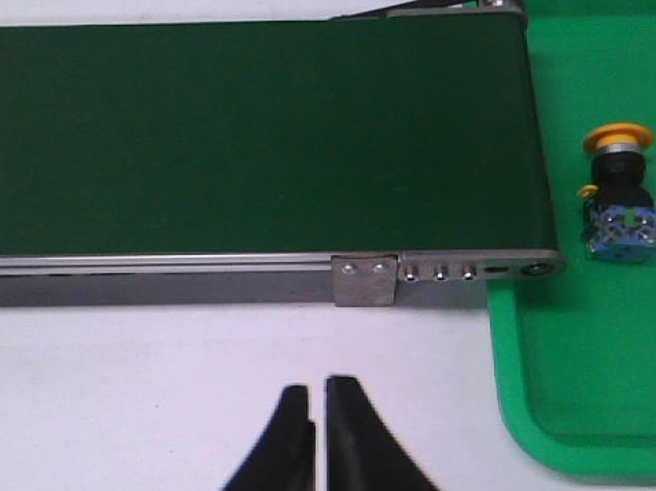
Operator: How far would I have to move to get from point (206,368) to point (487,155) in a straight line (cm)?
Robot: approximately 19.0 cm
Operator: Report the depth value at point (487,155). Use cm.
Robot: approximately 35.1 cm
Operator: distance from camera to point (206,368) (cm)?
Robot: approximately 37.4 cm
Operator: Point (225,351) and point (233,10): which of them is farther from the lens?
Robot: point (233,10)
